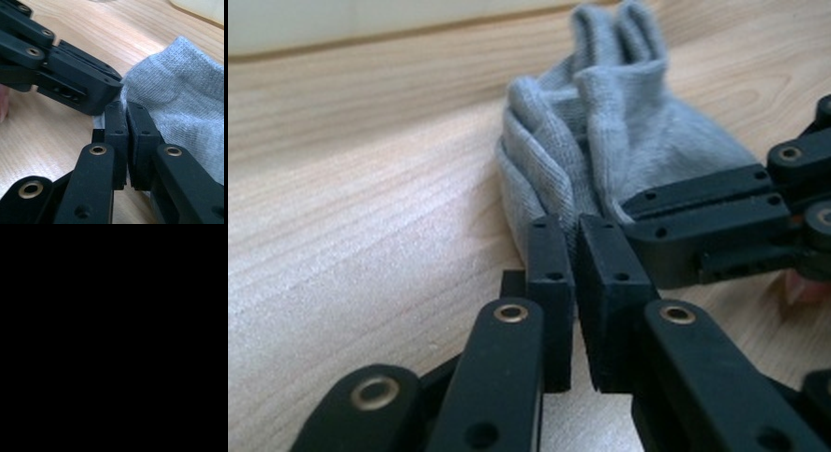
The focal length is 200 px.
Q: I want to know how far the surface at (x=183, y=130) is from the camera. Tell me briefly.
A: 0.097 m, roughly.
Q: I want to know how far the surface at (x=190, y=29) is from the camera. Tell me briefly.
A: 0.162 m, roughly.
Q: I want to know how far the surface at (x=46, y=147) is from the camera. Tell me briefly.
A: 0.123 m, roughly.
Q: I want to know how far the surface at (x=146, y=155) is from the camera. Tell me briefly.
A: 0.074 m, roughly.
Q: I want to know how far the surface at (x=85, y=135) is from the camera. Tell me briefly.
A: 0.124 m, roughly.
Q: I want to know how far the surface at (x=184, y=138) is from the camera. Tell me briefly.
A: 0.096 m, roughly.
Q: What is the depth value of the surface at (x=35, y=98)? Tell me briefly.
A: The surface at (x=35, y=98) sits about 0.144 m away.
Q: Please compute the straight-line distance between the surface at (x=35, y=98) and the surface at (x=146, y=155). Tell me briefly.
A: roughly 0.100 m
